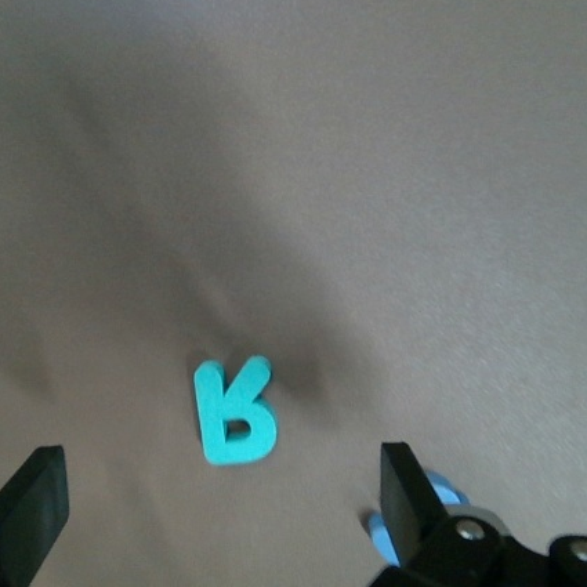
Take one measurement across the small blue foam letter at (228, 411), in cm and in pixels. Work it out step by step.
True size ≈ 2.4 cm
Edge pixels: (199, 415), (270, 407)
Size in pixels = sqrt((270 - 199)^2 + (415 - 407)^2) = 71 px
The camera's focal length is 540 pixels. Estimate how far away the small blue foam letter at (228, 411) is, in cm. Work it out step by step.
Depth = focal length * true size / size in pixels = 540 * 2.4 / 71 = 18.3 cm
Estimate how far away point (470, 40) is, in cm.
17.3
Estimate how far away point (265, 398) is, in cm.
18.4
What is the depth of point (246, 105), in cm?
17.8
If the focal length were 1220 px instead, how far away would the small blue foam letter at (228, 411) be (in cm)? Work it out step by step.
Depth = focal length * true size / size in pixels = 1220 * 2.4 / 71 = 41.2 cm
